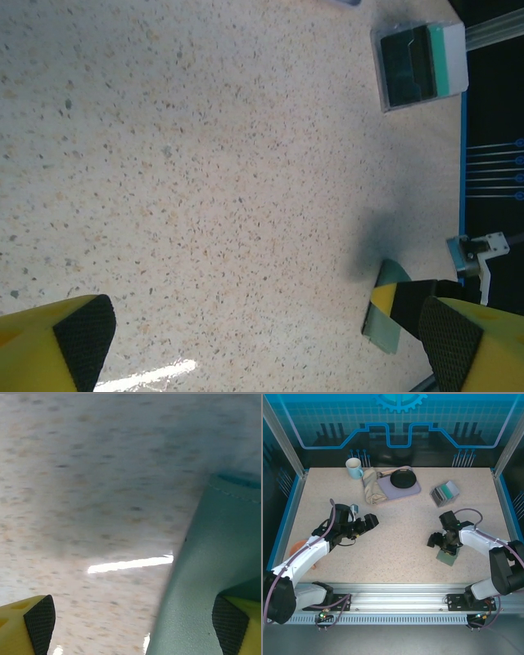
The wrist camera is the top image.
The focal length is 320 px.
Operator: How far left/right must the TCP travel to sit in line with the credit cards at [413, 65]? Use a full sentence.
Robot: Measured sideways from the fingers, the position of the credit cards at [413, 65] is 18.8 cm to the right.
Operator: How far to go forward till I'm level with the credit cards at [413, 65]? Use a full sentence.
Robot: Measured along the approach axis, the fingertips are short of the credit cards at [413, 65] by 37.6 cm.
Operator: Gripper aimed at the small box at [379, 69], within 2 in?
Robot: no
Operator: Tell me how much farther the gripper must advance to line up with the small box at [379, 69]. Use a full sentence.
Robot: The remaining forward travel before the fingers are even with the small box at [379, 69] is 39.4 cm.
